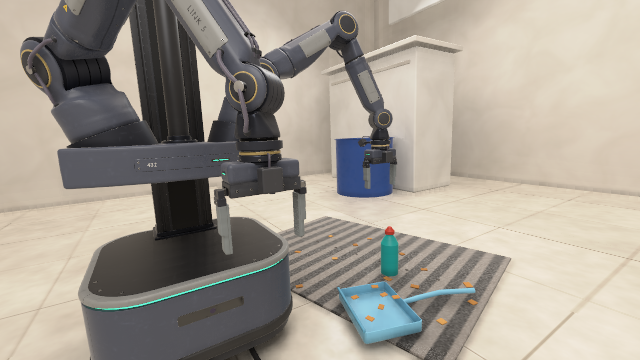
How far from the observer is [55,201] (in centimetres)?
252.3

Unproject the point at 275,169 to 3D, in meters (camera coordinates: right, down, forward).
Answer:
(-0.063, -0.015, 0.398)

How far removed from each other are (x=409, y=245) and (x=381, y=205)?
80.6 cm

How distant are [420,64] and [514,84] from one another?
43.65 inches

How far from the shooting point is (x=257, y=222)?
99.7 centimetres

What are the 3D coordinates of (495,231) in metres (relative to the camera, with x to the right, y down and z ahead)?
(0.947, 0.278, 1.521)

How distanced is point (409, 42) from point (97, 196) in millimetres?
3140

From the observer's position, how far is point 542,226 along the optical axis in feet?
5.154

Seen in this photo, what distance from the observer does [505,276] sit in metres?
1.057

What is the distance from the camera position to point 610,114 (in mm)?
2213

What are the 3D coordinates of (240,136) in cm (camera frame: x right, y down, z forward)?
(-11.2, -6.1, 39.8)

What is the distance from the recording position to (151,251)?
0.768 meters

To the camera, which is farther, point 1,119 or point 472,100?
point 472,100

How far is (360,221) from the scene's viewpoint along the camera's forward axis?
5.828 feet

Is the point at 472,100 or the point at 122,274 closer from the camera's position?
the point at 122,274

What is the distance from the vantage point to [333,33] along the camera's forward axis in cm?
85.3

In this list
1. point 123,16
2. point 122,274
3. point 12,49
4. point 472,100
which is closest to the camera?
point 123,16

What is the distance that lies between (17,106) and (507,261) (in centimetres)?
359.6

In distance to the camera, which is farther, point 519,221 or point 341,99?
point 341,99

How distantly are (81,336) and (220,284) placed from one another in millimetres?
546

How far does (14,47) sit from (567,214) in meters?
4.256

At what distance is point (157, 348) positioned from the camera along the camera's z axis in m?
0.574

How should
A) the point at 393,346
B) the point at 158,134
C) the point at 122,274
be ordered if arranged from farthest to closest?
the point at 158,134
the point at 393,346
the point at 122,274
